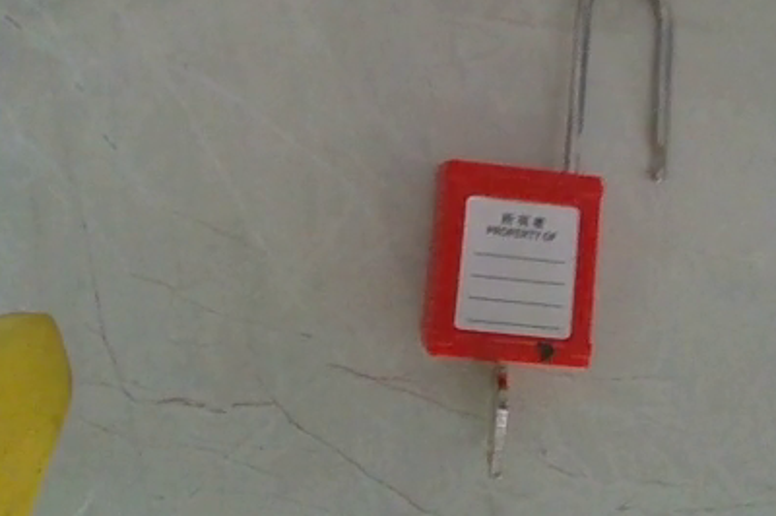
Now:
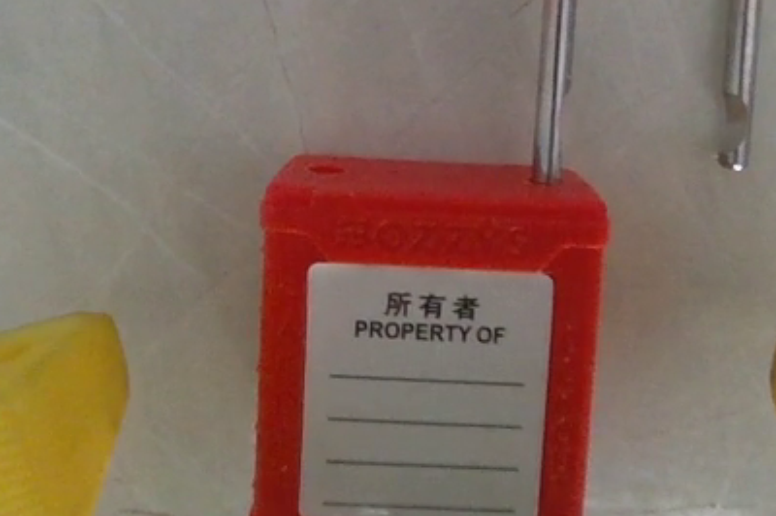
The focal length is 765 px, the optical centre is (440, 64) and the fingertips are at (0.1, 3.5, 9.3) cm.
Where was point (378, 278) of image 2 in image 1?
[498, 205]
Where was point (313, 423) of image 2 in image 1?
[464, 277]
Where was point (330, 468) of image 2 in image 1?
[471, 301]
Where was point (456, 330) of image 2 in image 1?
[534, 233]
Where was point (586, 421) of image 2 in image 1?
[593, 284]
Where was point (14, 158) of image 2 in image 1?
[292, 157]
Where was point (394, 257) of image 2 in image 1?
[506, 195]
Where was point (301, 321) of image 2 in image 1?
[462, 225]
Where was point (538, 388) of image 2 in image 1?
[571, 265]
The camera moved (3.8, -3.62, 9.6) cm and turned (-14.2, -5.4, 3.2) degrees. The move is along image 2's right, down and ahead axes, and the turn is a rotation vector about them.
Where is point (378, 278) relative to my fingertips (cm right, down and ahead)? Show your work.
Match in image 1: (498, 205)
Lens distortion: small
Without the rotation = (498, 205) rotated by (14.2, 5.4, -3.2) degrees = (573, 9)
Disparity in y = 9 - 278 = -269 px
Pixels from centre = 9 - 64 = -55 px
Depth = (focal length · move down - pixels from centre · move ahead) / disparity = (765 · (-3.62) - (-55) · 9.6) / (-269) = (-2769.3 - (-528)) / (-269) = -2241.3 / (-269) = 8.3 cm
Right of the camera = (x - centre x) · depth / focal length = (378 - 440) · 8.3 / 765 = -0.7 cm
Down from the camera = (y - centre y) · depth / focal length = (278 - 64) · 8.3 / 765 = 2.3 cm
From the fingertips = (right, down, depth) - fingertips = (-0.7, 2.3, 8.3) - (0.1, 3.5, 9.3) = (-0.8, -1.2, -1.0) cm
Between the fingers? maybe
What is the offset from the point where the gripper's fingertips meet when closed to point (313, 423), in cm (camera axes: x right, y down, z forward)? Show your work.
Match in image 1: (464, 277)
Lens distortion: small
Without the rotation = (464, 277) rotated by (14.2, 5.4, -3.2) degrees = (541, 79)
Disparity in y = 79 - 423 = -344 px
Pixels from centre = 79 - 64 = 15 px
Depth = (focal length · move down - pixels from centre · move ahead) / disparity = (765 · (-3.62) - 15 · 9.6) / (-344) = (-2769.3 - 144) / (-344) = -2913.3 / (-344) = 8.5 cm
Right of the camera = (x - centre x) · depth / focal length = (313 - 440) · 8.5 / 765 = -1.4 cm
Down from the camera = (y - centre y) · depth / focal length = (423 - 64) · 8.5 / 765 = 4.0 cm
From the fingertips = (right, down, depth) - fingertips = (-1.4, 4.0, 8.5) - (0.1, 3.5, 9.3) = (-1.5, 0.5, -0.8) cm
Between the fingers? yes
